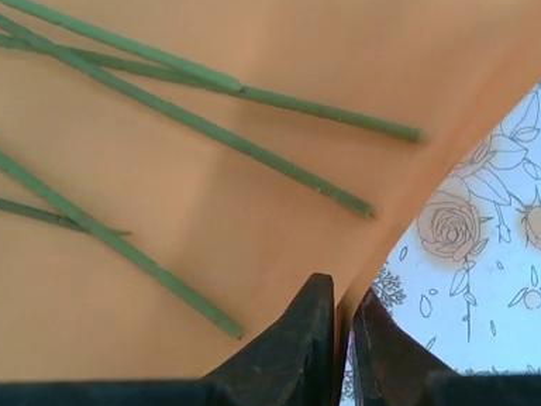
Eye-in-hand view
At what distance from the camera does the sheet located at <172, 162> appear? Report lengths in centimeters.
22.6 centimeters.

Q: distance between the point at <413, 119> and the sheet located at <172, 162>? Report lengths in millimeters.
99 millimeters.

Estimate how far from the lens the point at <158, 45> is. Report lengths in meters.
0.238 meters.

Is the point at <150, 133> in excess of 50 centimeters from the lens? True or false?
False.

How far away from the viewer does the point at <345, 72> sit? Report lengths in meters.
0.230 meters.

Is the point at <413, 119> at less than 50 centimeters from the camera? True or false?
True.

